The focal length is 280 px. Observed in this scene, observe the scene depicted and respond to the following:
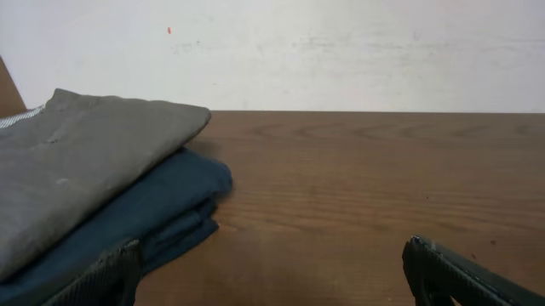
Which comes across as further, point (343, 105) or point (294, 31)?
point (343, 105)

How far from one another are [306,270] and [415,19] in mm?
514

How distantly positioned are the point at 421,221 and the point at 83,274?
35.4 centimetres

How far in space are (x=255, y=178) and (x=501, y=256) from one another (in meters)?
0.30

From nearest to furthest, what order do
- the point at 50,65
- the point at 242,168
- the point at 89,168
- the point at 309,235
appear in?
the point at 89,168, the point at 309,235, the point at 242,168, the point at 50,65

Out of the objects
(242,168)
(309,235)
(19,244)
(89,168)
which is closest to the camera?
(19,244)

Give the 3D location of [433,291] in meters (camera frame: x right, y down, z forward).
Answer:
(0.048, 0.042, 0.083)

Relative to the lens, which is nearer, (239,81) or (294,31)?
(294,31)

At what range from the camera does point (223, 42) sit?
1.810ft

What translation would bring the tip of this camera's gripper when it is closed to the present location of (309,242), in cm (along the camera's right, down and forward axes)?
(3.9, 6.6, 21.1)

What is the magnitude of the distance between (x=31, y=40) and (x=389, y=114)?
763 millimetres

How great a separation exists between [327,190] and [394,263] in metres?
0.13

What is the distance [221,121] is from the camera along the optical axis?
1.872 ft

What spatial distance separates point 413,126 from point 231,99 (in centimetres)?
38.7

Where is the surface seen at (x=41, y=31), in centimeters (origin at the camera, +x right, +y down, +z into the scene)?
(-46.6, -24.3, 54.5)

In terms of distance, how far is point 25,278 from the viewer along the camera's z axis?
0.646 feet

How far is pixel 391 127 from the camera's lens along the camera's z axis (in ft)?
1.81

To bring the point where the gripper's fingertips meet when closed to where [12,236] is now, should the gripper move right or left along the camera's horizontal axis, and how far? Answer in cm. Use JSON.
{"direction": "left", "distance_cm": 17.6}

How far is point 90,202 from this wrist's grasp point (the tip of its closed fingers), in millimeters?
208

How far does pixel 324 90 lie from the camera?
600 mm

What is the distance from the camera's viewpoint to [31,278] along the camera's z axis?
0.649ft

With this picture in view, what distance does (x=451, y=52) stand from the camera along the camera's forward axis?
1.838 feet

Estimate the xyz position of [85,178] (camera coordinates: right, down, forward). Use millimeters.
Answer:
(-164, 22, 237)

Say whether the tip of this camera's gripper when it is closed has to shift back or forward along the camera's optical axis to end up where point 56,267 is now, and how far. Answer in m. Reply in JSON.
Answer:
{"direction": "forward", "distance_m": 0.111}

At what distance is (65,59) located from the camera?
57.1 centimetres

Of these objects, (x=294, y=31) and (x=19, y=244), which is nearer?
(x=19, y=244)

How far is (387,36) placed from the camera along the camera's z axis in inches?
21.48
